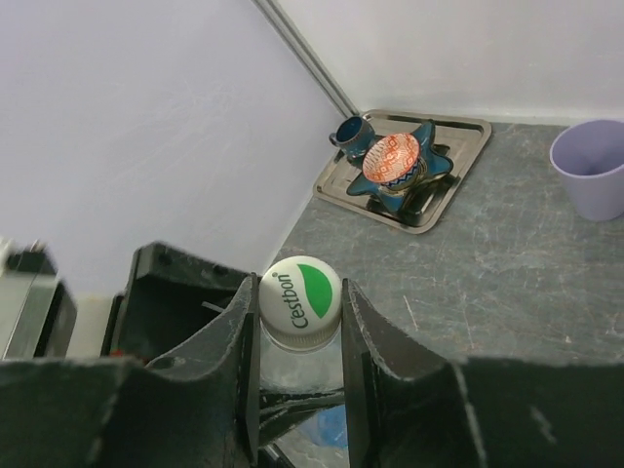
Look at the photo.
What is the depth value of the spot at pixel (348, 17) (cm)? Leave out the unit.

72

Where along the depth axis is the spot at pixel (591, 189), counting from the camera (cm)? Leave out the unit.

45

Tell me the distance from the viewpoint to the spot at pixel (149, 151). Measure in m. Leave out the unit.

0.73

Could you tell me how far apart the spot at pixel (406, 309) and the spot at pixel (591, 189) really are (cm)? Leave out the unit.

31

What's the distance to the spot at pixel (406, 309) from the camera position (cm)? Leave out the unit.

63

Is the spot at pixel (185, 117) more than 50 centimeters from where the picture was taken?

yes

